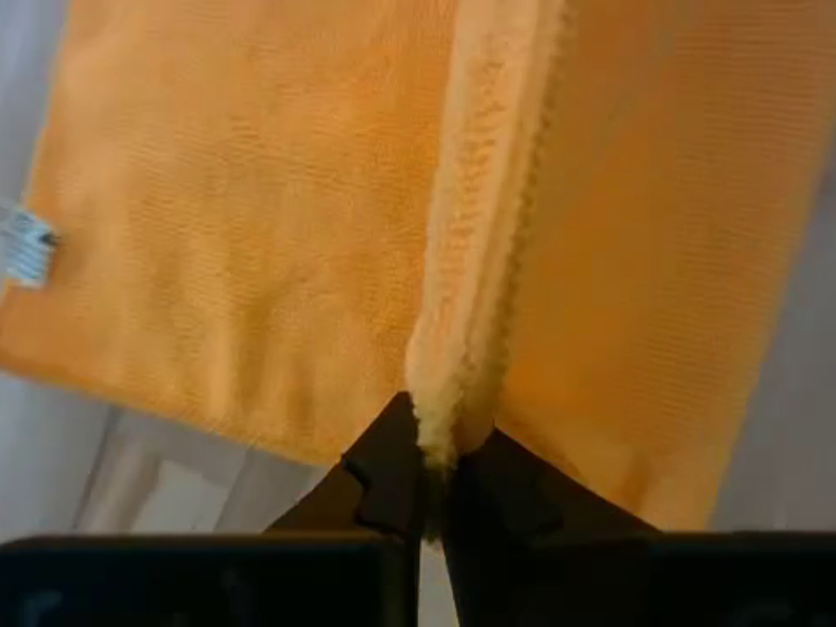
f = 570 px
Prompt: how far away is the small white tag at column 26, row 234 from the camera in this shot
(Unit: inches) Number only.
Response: 7.5

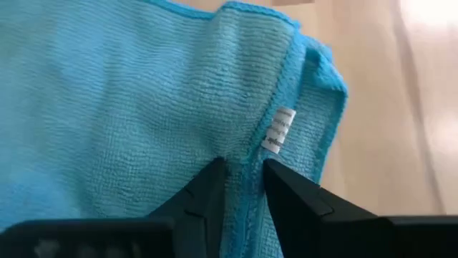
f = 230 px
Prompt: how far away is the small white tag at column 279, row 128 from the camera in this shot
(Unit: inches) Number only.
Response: 4.0

